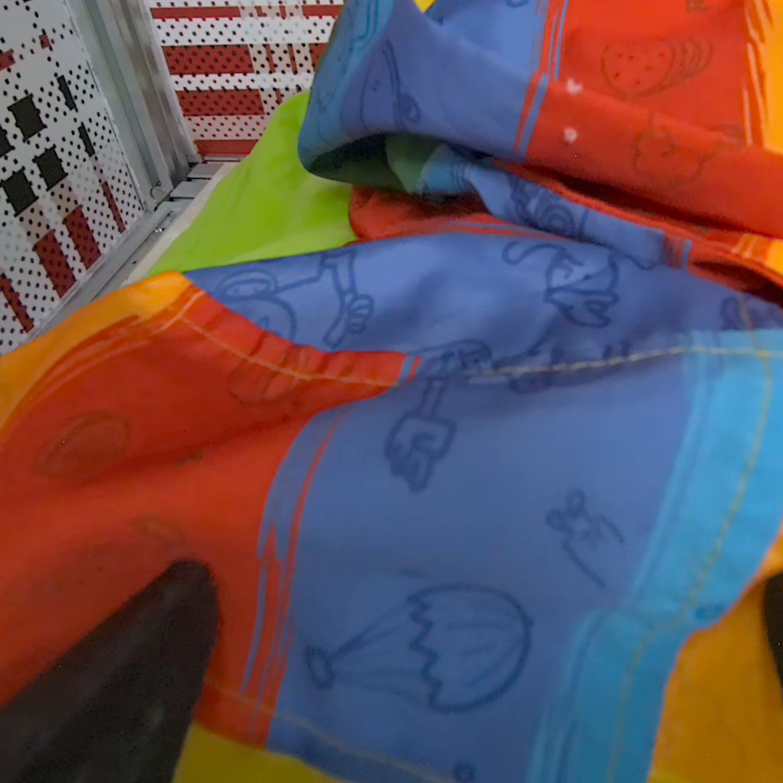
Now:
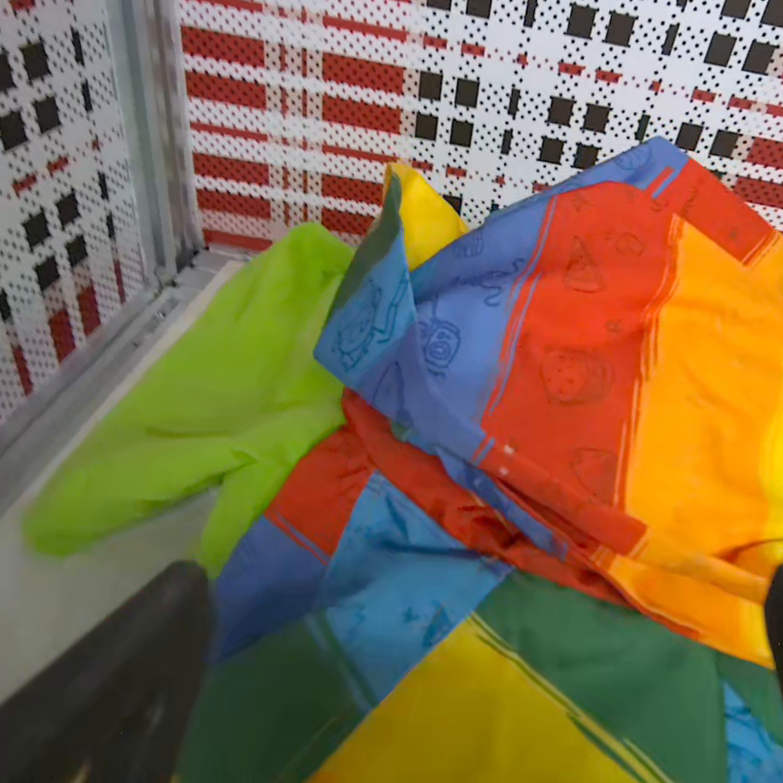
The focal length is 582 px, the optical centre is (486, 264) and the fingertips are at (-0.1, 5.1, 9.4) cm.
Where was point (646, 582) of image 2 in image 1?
out of view
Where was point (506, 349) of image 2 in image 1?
[548, 50]
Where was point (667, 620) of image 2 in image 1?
out of view
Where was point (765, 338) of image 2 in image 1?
out of view
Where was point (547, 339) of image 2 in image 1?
[604, 36]
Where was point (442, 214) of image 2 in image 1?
out of view
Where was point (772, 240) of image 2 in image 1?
out of view
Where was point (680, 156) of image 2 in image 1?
out of view
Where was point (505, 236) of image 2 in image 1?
out of view
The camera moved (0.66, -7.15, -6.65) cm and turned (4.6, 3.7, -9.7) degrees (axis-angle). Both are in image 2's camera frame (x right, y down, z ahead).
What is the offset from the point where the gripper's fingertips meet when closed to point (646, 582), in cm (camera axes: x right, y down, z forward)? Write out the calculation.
In image 1: out of view, so can't triangulate
Depth by eye ≈ 18.3 cm
Right of the camera ≈ 5.0 cm
Down from the camera ≈ 9.4 cm
Offset = (right, down, depth) - fingertips = (5.0, 9.4, 18.3) - (-0.1, 5.1, 9.4) = (5.1, 4.3, 8.9) cm
Between the fingers? no
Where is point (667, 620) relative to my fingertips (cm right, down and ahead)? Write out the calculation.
In image 1: out of view, so can't triangulate
Depth by eye ≈ 18.2 cm
Right of the camera ≈ 5.6 cm
Down from the camera ≈ 10.4 cm
Offset = (right, down, depth) - fingertips = (5.6, 10.4, 18.2) - (-0.1, 5.1, 9.4) = (5.7, 5.3, 8.8) cm
Between the fingers? no
